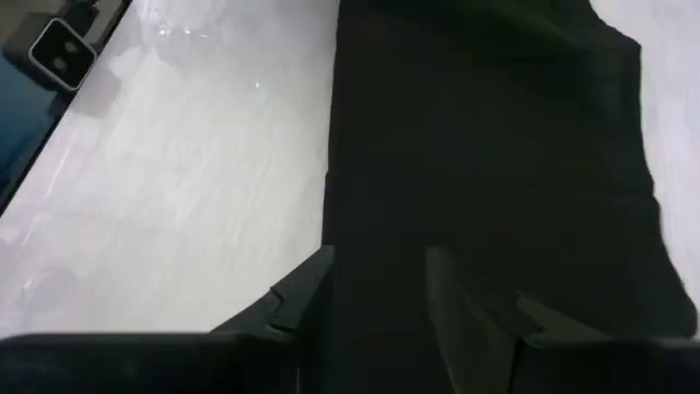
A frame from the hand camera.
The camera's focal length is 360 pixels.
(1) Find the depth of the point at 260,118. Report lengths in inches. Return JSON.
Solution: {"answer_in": 11.8}
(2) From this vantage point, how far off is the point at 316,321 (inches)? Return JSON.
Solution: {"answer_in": 2.8}
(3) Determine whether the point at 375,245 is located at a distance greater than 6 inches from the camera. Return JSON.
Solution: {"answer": true}
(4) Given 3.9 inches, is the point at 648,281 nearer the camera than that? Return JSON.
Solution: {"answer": false}
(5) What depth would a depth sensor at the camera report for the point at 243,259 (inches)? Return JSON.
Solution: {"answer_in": 10.0}
